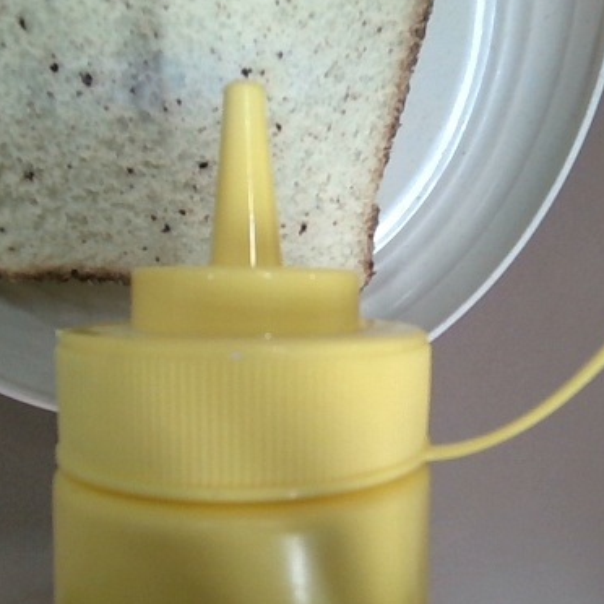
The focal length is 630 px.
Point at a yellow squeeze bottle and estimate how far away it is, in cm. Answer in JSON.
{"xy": [242, 505], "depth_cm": 7.8}
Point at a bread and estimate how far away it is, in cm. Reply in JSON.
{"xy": [86, 80], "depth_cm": 13.6}
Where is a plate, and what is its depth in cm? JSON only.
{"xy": [517, 54], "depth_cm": 16.8}
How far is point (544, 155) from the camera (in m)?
0.177
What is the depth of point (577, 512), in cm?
32.0
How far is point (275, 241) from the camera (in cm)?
10.1
